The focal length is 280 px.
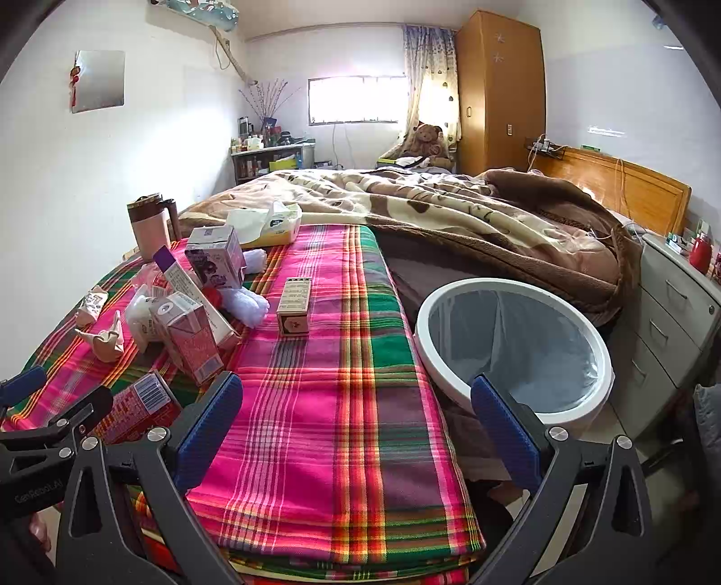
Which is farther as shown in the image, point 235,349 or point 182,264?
point 182,264

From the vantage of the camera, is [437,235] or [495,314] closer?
[495,314]

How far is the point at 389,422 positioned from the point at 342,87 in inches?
116.35

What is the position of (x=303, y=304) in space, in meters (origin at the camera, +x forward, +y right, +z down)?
(0.270, -0.049, 0.006)

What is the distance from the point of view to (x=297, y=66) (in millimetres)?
2037

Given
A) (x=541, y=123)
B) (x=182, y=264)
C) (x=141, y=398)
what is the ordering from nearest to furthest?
(x=141, y=398) < (x=182, y=264) < (x=541, y=123)

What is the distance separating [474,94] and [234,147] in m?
2.188

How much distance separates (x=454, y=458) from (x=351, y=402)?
0.090m

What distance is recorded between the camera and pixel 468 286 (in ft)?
1.155

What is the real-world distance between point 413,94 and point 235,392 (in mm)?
2820

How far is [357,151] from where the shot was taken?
99.42 inches

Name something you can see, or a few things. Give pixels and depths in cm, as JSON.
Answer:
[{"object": "white-rimmed bin", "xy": [518, 351], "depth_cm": 35.9}, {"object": "tissue pack", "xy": [266, 223], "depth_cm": 44.3}, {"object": "brown blanket", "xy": [473, 225], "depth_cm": 68.7}]

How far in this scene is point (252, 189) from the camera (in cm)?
113.2

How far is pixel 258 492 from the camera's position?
0.452ft

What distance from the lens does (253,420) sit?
186mm

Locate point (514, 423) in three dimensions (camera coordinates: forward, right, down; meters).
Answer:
(0.070, 0.051, 0.040)

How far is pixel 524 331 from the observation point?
1.150 feet

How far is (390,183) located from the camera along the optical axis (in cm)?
101.9
